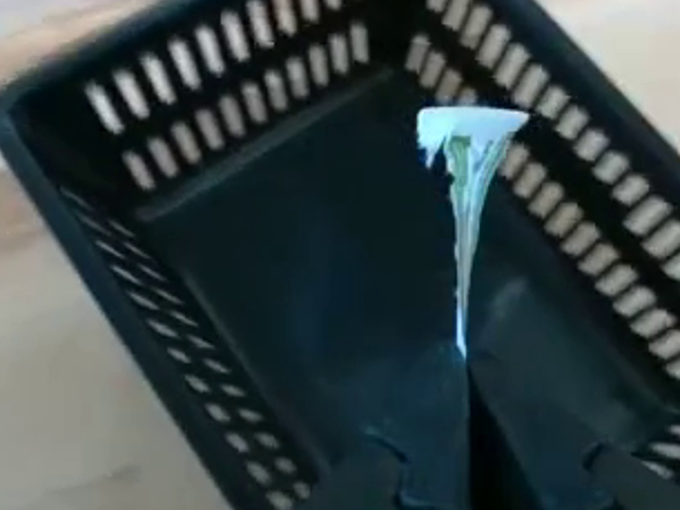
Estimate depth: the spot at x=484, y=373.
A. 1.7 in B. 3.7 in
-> B.
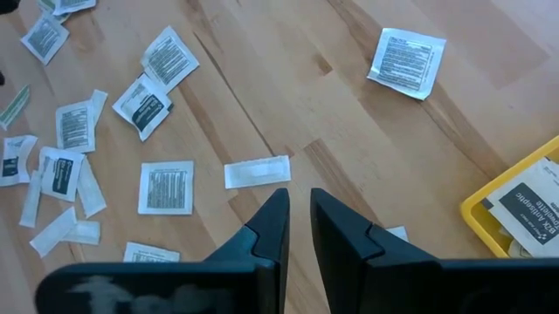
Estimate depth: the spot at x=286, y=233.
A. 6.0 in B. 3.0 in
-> B.
